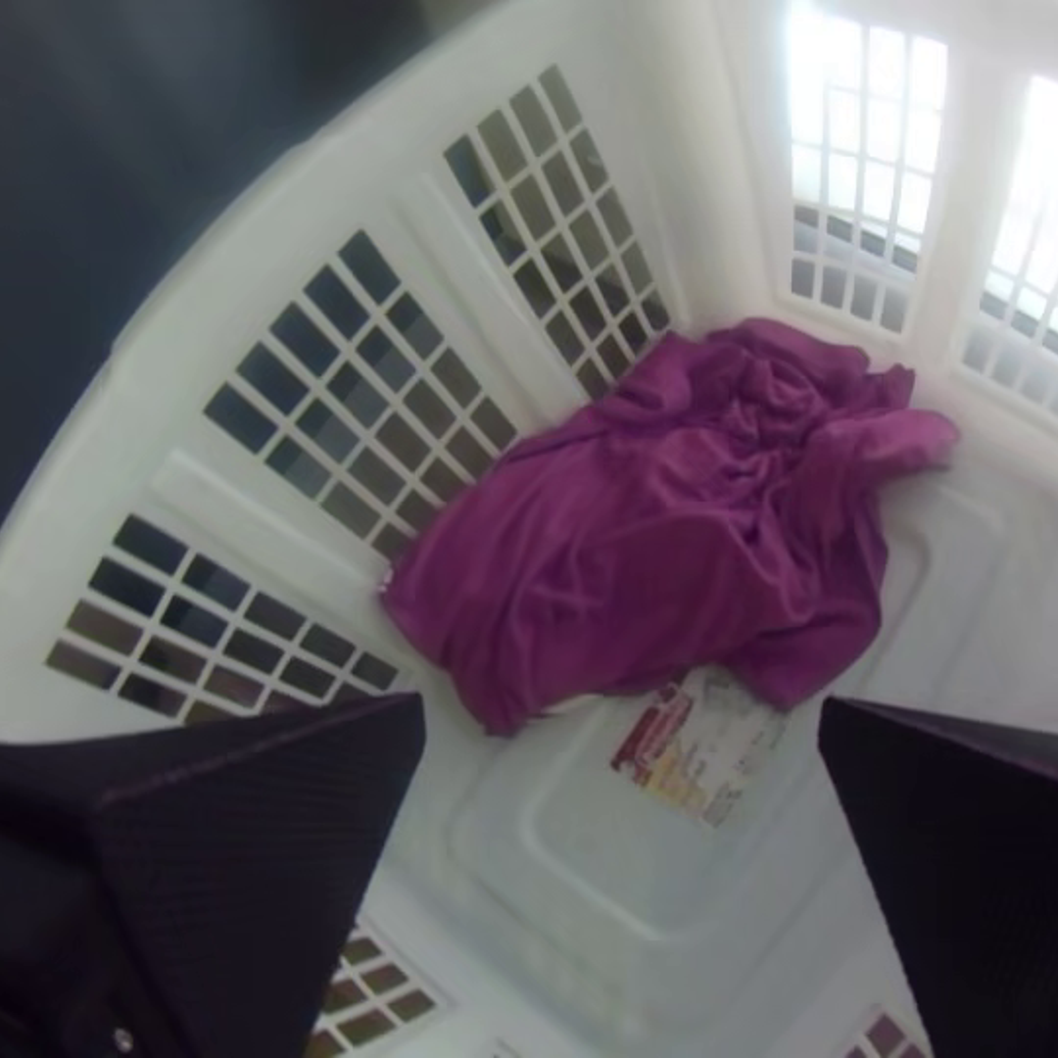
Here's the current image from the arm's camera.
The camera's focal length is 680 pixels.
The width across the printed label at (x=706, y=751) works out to 0.063 m.
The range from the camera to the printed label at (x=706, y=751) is 0.309 m.
